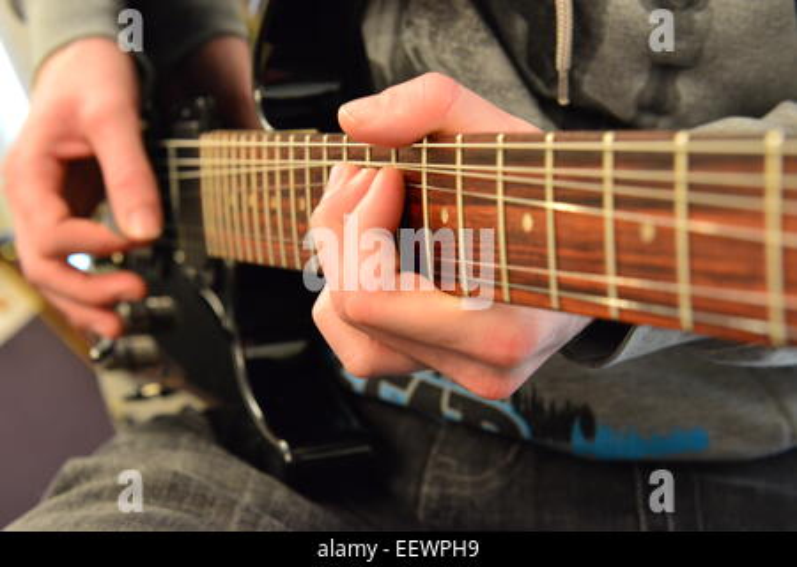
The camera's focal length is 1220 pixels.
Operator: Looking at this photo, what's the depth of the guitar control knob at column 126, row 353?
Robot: The guitar control knob at column 126, row 353 sits about 39.5 centimetres away.
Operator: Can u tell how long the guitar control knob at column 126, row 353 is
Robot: That's around 2.3 centimetres.
